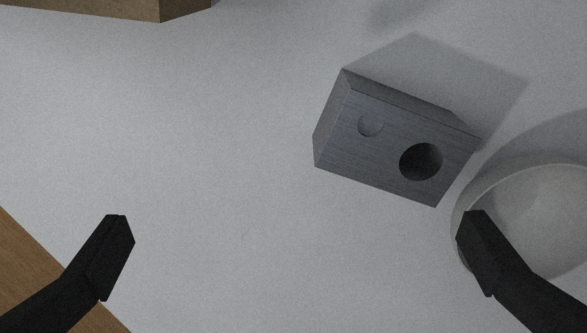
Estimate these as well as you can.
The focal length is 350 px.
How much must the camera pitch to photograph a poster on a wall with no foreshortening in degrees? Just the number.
62
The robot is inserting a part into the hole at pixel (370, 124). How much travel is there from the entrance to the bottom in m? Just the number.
0.003
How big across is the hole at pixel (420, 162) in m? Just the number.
0.023
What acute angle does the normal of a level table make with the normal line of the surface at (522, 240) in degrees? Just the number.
50
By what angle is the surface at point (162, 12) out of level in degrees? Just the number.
89
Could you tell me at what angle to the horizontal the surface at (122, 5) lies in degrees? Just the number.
0
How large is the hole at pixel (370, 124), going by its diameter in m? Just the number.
0.014
